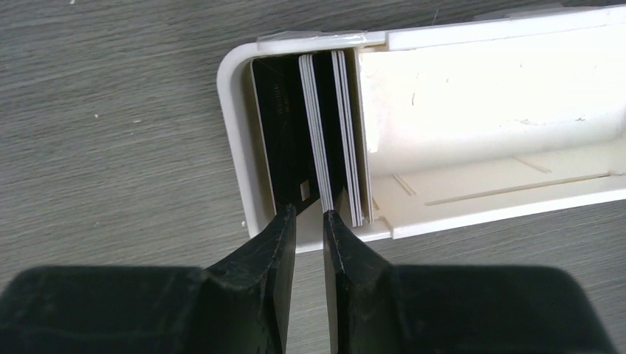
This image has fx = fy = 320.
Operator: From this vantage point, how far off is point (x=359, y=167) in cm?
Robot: 15.4 cm
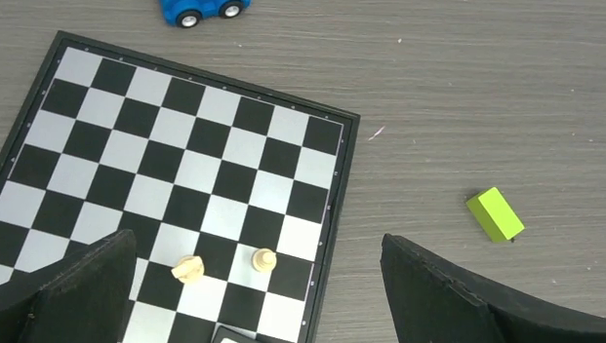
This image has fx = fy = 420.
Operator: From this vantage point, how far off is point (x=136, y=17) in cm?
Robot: 44.9 cm
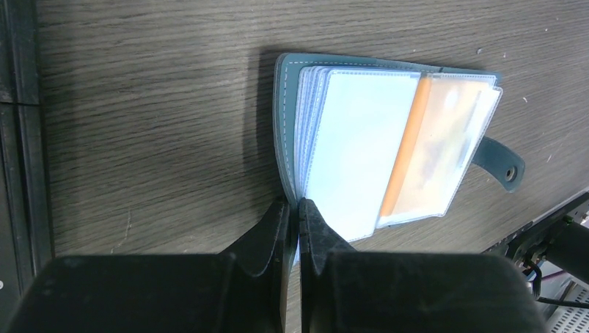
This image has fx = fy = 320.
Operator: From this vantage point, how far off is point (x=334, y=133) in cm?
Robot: 14.4 cm
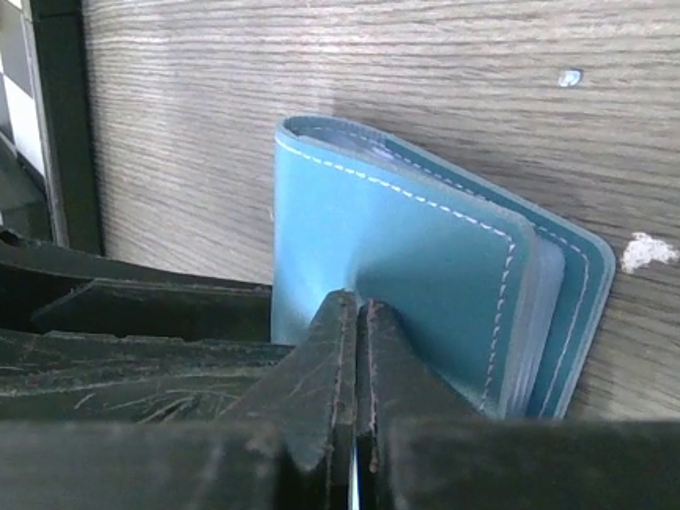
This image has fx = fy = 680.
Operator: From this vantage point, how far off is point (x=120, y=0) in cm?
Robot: 24.1 cm
